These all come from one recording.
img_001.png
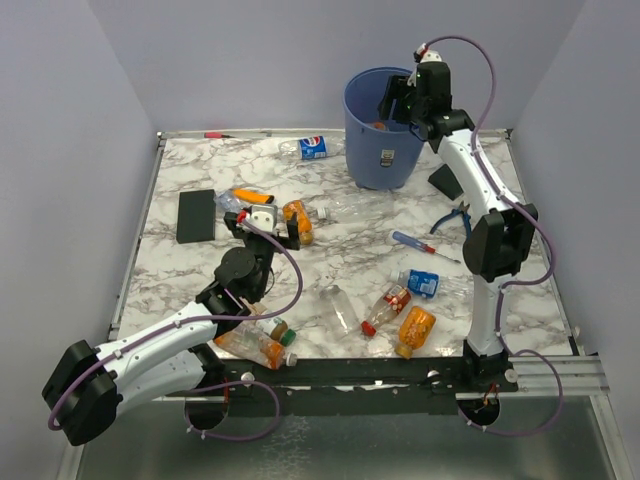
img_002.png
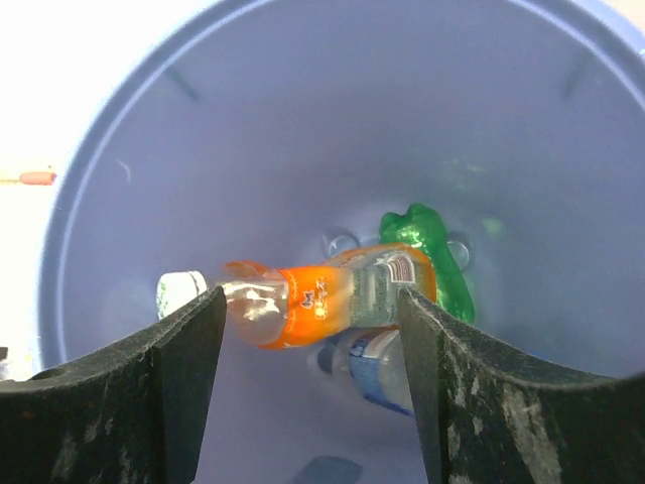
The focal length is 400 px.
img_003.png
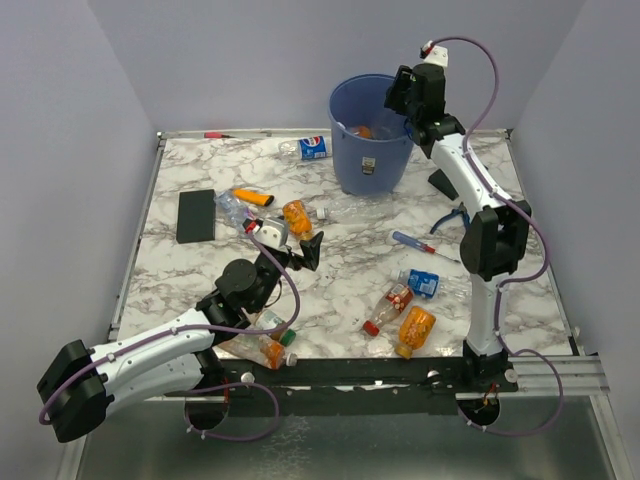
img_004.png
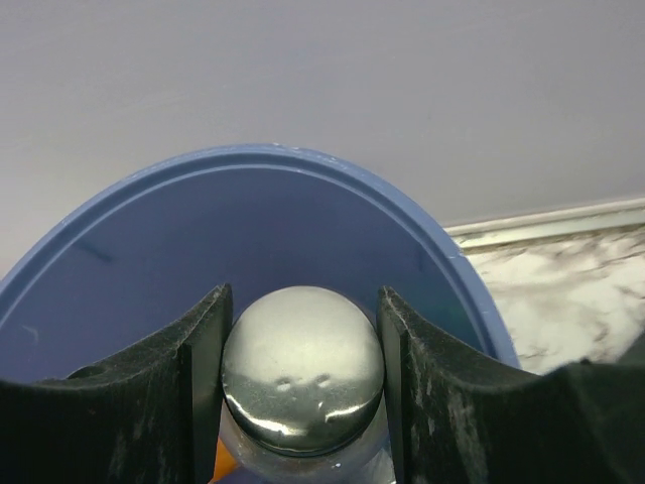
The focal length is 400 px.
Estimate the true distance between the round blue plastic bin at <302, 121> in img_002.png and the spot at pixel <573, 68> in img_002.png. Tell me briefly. Roughly 138 millimetres.
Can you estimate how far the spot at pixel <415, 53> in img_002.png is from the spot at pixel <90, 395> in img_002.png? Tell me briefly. They're about 193 millimetres apart.
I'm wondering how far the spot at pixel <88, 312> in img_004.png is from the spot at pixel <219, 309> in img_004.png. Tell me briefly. ~134 millimetres
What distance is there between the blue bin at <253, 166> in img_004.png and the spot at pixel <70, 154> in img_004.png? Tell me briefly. I get 212 millimetres.
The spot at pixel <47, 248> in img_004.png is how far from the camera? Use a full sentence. The spot at pixel <47, 248> in img_004.png sits about 198 millimetres away.
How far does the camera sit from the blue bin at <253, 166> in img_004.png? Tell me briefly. Around 203 millimetres.
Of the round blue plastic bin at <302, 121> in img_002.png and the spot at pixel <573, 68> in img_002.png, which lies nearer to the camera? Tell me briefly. Looks like the spot at pixel <573, 68> in img_002.png.
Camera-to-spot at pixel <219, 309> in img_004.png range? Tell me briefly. It's about 120 millimetres away.
